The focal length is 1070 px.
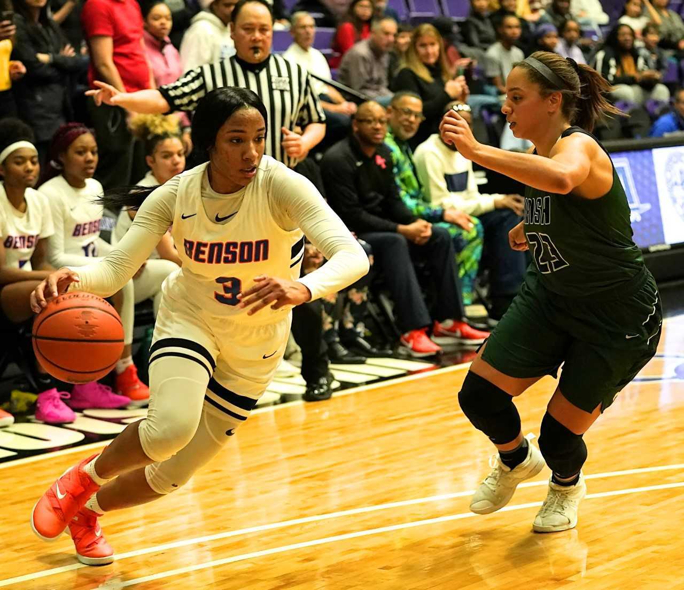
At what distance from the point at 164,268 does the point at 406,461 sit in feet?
7.94

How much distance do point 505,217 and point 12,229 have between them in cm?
412

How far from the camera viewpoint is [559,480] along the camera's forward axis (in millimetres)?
4207

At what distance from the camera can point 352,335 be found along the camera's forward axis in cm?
812

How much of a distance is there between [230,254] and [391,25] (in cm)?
696

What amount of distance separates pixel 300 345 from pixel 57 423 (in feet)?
5.21

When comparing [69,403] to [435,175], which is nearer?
[69,403]

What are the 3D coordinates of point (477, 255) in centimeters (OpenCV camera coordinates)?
(112, -32, 881)

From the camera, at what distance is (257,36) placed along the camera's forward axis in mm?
5852

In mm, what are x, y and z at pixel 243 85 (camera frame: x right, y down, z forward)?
(-550, -1172, 6000)

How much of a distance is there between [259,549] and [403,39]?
7.50 m

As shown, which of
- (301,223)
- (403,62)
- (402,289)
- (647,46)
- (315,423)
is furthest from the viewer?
(647,46)

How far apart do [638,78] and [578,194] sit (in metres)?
10.3

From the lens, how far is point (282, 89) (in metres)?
6.07

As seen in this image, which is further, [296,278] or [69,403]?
[69,403]

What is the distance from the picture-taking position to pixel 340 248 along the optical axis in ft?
11.7

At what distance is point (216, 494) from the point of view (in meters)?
4.95

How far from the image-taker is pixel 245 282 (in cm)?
384

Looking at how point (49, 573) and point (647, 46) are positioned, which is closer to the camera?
point (49, 573)

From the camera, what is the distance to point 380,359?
8.01m

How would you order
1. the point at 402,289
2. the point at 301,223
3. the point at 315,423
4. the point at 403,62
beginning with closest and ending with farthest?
the point at 301,223 < the point at 315,423 < the point at 402,289 < the point at 403,62

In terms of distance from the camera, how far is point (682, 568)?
3721 millimetres

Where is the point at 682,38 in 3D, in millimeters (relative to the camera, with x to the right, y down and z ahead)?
(4863, -3667, 15367)
